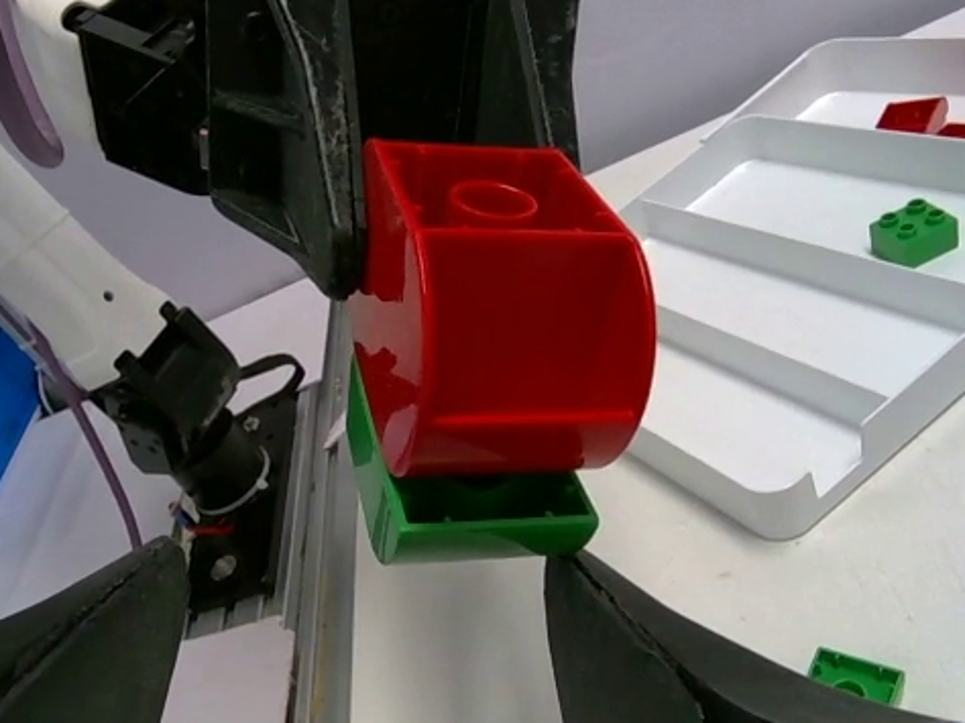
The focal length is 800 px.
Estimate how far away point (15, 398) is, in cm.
87.4
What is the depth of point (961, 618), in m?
0.32
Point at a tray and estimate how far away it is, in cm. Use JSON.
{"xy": [744, 233], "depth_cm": 51.0}
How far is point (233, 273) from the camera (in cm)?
81.8
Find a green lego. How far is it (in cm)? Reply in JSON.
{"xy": [915, 233], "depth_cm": 44.7}
